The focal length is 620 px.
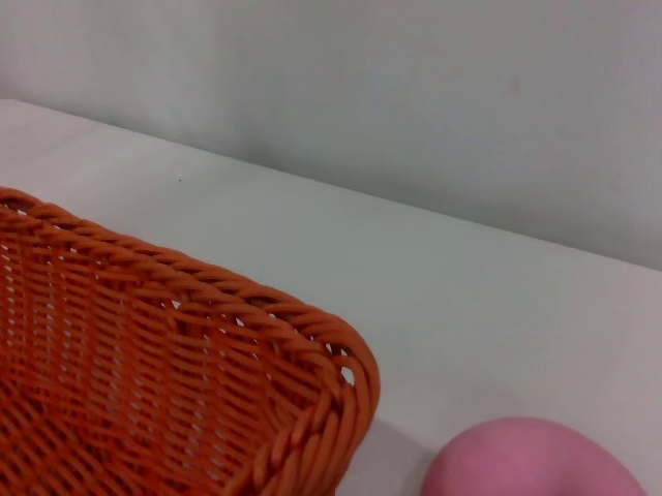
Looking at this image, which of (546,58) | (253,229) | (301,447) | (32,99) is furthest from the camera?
(32,99)

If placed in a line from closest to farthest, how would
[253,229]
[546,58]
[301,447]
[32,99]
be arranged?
[301,447]
[546,58]
[253,229]
[32,99]

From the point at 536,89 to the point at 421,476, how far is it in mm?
209

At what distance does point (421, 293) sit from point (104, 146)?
355mm

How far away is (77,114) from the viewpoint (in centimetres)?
63.3

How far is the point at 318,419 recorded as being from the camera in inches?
5.80

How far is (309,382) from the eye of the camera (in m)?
0.172

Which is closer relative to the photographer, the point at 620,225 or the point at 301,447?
the point at 301,447

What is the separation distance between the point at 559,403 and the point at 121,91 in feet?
1.518

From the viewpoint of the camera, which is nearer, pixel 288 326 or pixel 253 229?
pixel 288 326

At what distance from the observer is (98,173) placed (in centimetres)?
51.3

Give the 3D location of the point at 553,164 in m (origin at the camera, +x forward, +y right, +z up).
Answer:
(0.354, 0.121, 0.048)

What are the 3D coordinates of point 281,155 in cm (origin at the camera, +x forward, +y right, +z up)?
(48.5, -4.4, 7.3)

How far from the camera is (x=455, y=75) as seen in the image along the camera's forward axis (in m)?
0.358

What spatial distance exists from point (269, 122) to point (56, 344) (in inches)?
9.96

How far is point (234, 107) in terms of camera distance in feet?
1.599

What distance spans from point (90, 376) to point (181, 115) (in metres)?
0.319

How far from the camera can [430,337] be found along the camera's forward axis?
1.013ft

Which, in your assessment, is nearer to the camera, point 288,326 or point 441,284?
point 288,326

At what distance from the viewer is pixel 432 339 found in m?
0.307

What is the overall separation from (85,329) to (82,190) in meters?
0.264

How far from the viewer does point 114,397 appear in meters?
0.257

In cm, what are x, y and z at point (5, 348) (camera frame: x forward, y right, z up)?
(29.5, -15.5, -4.6)
